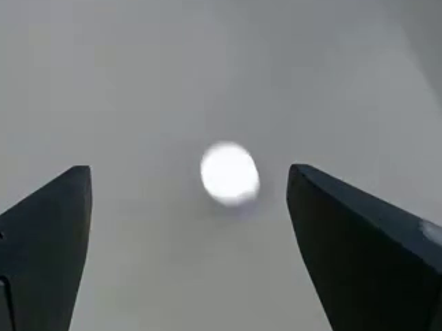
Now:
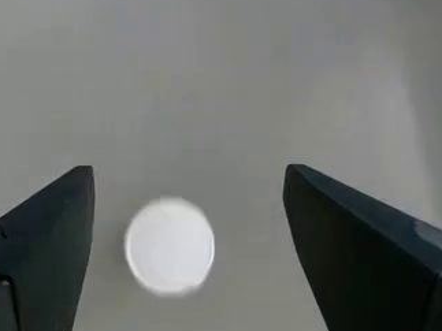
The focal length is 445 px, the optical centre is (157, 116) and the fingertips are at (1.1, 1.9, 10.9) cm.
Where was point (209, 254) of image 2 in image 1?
[255, 174]
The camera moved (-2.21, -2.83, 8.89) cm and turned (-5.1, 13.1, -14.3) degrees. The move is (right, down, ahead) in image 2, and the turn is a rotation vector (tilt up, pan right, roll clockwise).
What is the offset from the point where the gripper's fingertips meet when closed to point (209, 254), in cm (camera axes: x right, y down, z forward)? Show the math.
Match in image 1: (255, 174)
Lens distortion: small
With the camera's turn undone = (255, 174) rotated by (5.1, -13.1, 14.3) degrees = (140, 143)
Shift in y = 143 − 254 = -111 px
Pixels from centre = 143 − 116 = 27 px
Depth = (focal length × move down − pixels from centre × move ahead) / shift = (445 × (-2.83) − 27 × 8.89) / (-111) = (-1259.35 − 240.03) / (-111) = -1499.38 / (-111) = 13.5 cm
Right of the camera = (x − centre x) × depth / focal length = (209 − 157) × 13.5 / 445 = 1.6 cm
Down from the camera = (y − centre y) × depth / focal length = (254 − 116) × 13.5 / 445 = 4.2 cm
Offset = (right, down, depth) − fingertips = (1.6, 4.2, 13.5) − (1.1, 1.9, 10.9) = (0.5, 2.3, 2.6) cm
Is that point where the fingertips would close? no
